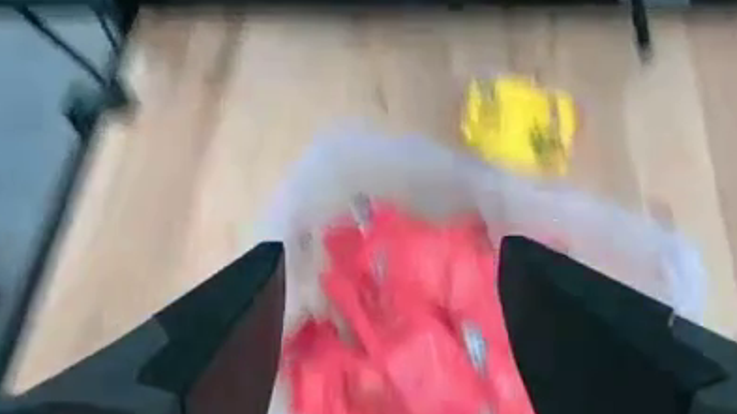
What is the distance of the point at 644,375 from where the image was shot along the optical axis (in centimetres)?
6.7

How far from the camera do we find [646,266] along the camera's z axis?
378mm

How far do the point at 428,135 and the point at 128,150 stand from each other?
0.229m

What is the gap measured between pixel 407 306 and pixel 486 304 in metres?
0.046

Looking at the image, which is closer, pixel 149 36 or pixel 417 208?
pixel 417 208

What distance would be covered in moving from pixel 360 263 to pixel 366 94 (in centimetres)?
14.6

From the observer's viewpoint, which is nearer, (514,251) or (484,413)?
(514,251)

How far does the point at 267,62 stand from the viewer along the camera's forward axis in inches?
18.98

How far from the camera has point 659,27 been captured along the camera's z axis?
0.458 m

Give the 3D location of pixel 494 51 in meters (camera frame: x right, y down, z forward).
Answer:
(0.096, -0.120, 0.464)

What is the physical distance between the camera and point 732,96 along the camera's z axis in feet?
1.394

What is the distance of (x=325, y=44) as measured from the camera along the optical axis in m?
0.485

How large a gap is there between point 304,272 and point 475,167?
136mm

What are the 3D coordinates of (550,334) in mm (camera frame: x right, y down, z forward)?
(25, 18, 88)

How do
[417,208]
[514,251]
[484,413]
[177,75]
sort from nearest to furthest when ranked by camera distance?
[514,251]
[484,413]
[417,208]
[177,75]

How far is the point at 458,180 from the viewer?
0.418 m

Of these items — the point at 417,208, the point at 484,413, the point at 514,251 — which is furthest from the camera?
the point at 417,208

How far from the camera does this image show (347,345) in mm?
357

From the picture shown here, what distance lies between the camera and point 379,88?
460 millimetres

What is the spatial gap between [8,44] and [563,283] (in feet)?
6.560

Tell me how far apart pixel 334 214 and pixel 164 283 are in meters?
0.124

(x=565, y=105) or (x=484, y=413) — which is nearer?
(x=484, y=413)

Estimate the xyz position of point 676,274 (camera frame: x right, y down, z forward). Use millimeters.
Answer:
(184, 40, 374)
